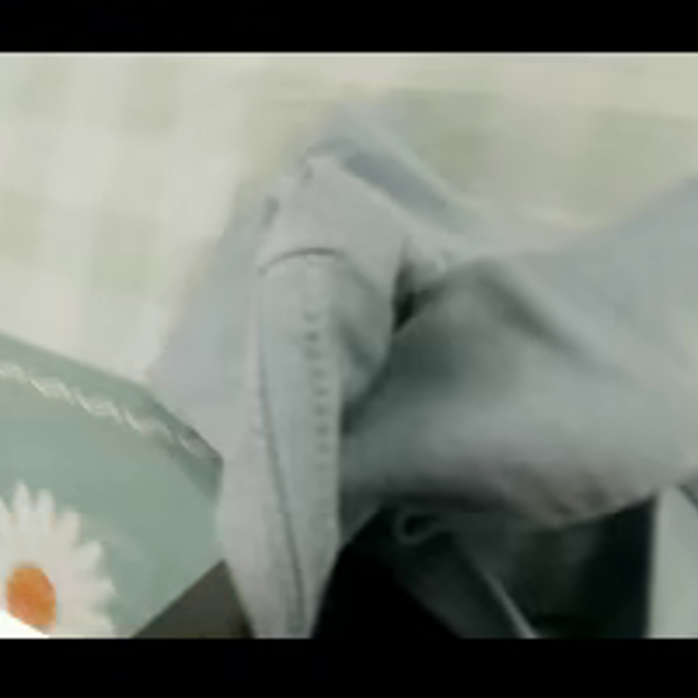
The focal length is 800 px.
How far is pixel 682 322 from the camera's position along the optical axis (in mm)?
281

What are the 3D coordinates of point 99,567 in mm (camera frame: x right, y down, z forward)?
(-121, 106, 375)

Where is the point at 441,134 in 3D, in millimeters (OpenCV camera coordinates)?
(36, -85, 325)

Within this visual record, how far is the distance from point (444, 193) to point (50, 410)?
0.22m

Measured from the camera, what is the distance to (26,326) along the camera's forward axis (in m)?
0.41

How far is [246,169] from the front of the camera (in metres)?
0.36

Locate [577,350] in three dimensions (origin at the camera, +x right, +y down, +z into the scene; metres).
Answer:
(0.076, 0.001, 0.275)

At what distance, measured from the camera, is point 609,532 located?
28.6 centimetres

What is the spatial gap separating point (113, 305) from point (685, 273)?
252 mm

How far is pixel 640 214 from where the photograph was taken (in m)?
0.29

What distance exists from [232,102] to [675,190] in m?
0.19

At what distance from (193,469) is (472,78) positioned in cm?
20.1

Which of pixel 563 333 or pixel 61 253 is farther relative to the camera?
pixel 61 253

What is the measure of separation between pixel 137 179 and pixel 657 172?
0.756 ft

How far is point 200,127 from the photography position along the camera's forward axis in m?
0.37

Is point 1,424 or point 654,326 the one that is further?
point 1,424

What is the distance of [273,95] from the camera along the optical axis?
356mm

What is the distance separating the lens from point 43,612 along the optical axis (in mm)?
387

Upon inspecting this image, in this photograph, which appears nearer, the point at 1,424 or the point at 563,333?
the point at 563,333

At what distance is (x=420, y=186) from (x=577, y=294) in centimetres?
7.5

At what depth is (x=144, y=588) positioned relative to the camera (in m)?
0.36
